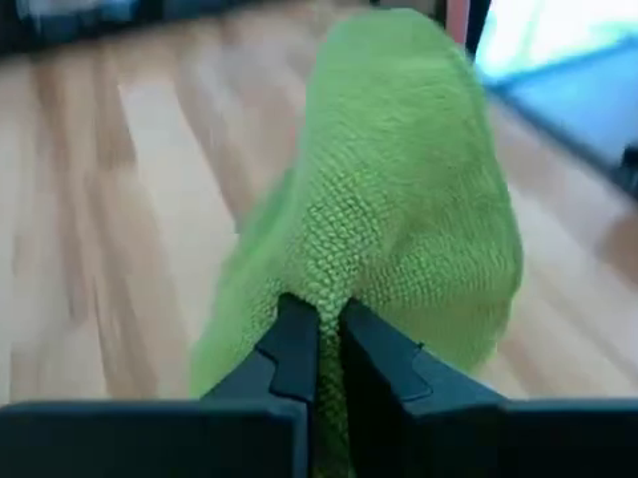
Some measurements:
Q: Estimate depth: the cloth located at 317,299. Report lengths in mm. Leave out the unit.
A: 94
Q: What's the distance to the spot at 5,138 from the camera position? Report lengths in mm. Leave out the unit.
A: 342
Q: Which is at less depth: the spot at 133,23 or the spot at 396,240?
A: spot at 396,240
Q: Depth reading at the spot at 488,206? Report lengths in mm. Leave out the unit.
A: 130
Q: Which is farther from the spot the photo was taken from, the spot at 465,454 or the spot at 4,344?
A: spot at 4,344
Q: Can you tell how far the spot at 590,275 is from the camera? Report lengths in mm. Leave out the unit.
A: 247
